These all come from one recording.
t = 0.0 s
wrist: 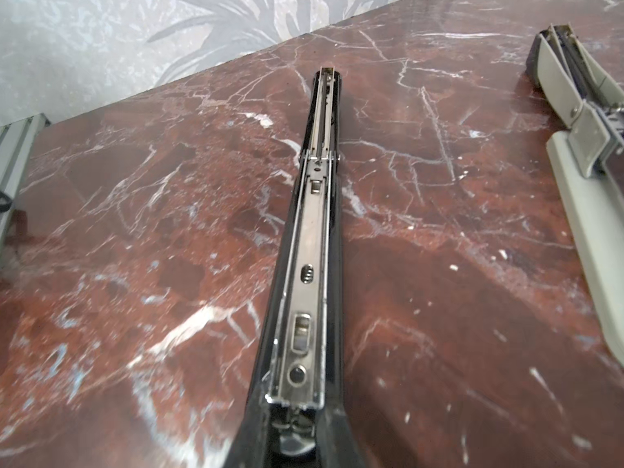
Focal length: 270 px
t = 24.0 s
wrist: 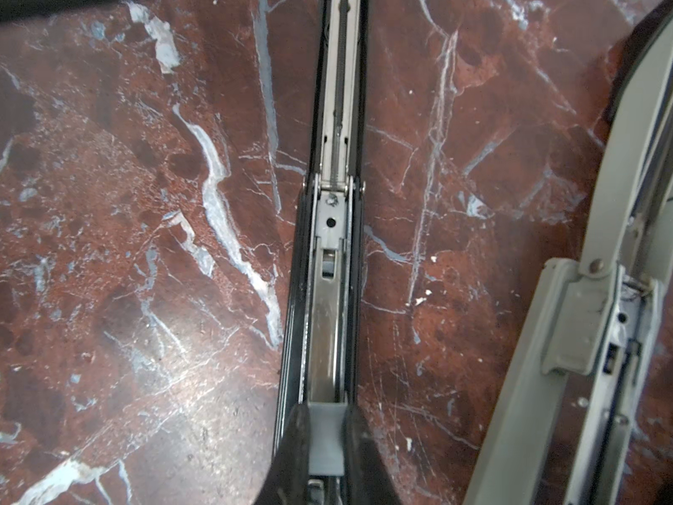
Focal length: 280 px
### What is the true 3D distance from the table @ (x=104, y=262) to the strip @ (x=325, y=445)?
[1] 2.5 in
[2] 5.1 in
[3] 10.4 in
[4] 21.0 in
[2]

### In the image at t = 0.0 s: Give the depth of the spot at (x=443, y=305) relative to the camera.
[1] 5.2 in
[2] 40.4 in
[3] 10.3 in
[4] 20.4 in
[1]

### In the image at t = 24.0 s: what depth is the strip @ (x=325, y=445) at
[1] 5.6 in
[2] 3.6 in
[2]

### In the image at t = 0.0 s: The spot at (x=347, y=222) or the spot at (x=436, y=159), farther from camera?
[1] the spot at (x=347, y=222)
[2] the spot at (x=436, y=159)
[2]

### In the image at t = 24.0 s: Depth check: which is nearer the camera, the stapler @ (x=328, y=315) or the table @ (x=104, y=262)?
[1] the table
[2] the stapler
[2]

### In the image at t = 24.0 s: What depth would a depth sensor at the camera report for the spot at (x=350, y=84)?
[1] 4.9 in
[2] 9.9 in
[1]

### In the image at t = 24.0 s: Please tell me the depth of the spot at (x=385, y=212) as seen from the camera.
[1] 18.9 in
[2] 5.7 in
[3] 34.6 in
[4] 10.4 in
[2]

